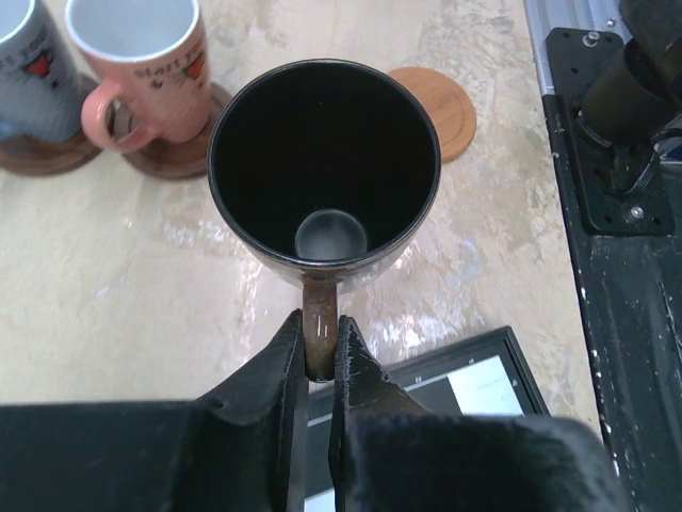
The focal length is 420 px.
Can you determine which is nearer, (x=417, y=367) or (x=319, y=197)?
(x=319, y=197)

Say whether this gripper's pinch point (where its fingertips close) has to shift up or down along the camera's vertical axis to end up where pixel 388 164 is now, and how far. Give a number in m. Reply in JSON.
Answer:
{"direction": "up", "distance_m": 0.059}

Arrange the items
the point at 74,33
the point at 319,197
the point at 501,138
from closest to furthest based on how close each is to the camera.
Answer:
1. the point at 319,197
2. the point at 74,33
3. the point at 501,138

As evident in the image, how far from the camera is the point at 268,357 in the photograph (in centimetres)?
10.3

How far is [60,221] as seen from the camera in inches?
10.76

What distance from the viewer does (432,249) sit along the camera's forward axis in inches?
11.70

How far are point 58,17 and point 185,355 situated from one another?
295 mm

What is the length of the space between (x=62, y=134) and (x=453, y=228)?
0.280 metres

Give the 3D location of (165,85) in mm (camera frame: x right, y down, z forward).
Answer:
(-102, -97, 231)

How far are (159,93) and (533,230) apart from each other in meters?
0.269

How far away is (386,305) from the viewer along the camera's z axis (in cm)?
27.9

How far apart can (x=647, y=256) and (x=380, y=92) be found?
11.16 inches

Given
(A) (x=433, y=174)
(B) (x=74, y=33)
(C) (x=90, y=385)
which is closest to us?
(A) (x=433, y=174)

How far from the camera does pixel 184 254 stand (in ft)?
0.903

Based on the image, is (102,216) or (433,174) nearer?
(433,174)

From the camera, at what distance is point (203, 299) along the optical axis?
267 mm

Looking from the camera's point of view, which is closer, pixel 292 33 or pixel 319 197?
pixel 319 197

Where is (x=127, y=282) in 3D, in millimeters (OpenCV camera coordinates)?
(-142, 15, 265)

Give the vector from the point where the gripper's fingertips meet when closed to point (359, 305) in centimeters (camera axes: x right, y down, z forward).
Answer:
(1.6, 0.6, 12.9)

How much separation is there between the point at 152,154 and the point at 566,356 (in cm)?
31.9

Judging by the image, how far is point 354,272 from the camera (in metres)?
0.118

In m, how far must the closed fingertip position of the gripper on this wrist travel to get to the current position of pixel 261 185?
0.057

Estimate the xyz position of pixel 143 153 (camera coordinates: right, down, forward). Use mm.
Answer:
(-143, -75, 289)

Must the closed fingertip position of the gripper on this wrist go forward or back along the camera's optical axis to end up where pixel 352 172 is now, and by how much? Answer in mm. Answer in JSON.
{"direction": "forward", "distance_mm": 19}

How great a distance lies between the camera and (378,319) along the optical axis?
275 mm

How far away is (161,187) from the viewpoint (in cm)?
29.0

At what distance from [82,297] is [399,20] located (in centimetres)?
33.8
